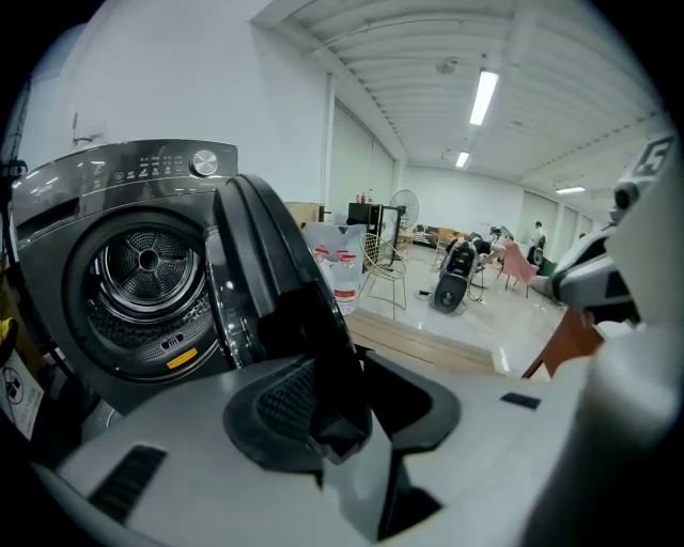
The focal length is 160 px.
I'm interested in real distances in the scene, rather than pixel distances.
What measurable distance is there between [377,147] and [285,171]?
3.120 m

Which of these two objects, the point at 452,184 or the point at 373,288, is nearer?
the point at 373,288

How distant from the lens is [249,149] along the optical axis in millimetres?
955

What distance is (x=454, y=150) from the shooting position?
3.250 metres

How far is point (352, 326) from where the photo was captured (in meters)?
1.157

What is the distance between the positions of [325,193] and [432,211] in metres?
4.879

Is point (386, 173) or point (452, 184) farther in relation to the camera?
point (452, 184)

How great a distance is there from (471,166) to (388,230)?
416.8cm

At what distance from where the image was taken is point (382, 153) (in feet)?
11.472

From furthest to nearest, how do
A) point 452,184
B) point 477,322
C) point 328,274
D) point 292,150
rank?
point 452,184 → point 477,322 → point 292,150 → point 328,274

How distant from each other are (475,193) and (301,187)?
5877 mm

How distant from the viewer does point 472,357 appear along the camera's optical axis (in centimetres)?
93.1

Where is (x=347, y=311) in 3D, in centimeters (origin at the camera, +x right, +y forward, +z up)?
(5.3, 137.5, -32.7)

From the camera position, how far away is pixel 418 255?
3.945 meters

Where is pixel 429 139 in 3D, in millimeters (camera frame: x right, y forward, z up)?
(2222, 3108, 3432)

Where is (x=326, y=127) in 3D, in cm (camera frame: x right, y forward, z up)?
(-18.1, 152.6, 173.9)

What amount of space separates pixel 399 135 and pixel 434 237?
127.19 inches

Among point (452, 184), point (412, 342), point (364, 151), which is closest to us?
point (412, 342)

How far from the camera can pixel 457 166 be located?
360.3 cm

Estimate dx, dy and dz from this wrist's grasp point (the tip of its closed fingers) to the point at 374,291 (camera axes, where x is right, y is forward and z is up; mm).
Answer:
(420, 1966, -174)

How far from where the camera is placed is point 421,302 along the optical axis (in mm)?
1850

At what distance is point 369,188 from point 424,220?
3.157 m

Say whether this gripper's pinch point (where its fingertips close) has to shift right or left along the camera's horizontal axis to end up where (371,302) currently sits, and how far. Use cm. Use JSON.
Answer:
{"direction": "right", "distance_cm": 32.2}

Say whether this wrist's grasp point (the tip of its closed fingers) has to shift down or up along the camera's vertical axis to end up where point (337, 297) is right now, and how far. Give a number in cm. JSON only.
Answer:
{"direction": "down", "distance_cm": 14.1}

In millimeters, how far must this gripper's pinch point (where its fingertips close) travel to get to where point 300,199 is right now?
1747

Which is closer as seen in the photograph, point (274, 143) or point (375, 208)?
point (274, 143)

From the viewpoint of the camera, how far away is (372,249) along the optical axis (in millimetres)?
2366
